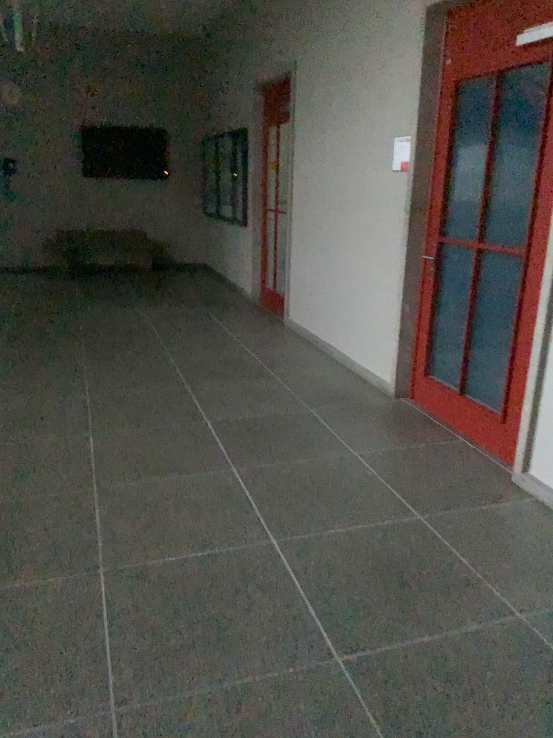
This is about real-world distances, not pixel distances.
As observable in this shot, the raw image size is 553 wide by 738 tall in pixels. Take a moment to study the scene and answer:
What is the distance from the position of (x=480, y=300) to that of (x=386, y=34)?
1960 mm

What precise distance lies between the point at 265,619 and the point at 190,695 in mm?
384

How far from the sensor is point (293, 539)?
255 cm

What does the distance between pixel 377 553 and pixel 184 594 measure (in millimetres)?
786

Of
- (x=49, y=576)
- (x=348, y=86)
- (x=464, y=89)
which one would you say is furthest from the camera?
(x=348, y=86)

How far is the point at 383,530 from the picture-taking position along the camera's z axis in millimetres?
2623

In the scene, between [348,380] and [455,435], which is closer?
[455,435]

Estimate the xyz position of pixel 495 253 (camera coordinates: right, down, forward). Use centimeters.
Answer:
(116, -56, 321)

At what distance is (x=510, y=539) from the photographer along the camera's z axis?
2564 millimetres

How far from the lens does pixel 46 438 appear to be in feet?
11.3

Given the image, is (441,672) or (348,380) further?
(348,380)

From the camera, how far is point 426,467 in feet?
10.5

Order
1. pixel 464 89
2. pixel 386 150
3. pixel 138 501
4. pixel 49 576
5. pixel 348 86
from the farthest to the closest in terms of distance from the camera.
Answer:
1. pixel 348 86
2. pixel 386 150
3. pixel 464 89
4. pixel 138 501
5. pixel 49 576

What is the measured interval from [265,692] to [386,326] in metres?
2.87

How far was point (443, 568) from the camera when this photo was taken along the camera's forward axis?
93.5 inches

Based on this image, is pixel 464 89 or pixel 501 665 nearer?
pixel 501 665

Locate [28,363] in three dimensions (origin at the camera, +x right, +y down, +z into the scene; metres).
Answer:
(-1.89, 0.02, 4.70)

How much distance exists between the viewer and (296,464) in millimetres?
3211

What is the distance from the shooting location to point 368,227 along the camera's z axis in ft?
14.4

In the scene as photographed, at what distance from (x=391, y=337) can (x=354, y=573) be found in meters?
2.13

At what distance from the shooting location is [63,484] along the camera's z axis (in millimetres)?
2945

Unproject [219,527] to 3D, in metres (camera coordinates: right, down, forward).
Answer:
(-0.24, 0.71, 2.62)

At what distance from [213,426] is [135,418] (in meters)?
0.50
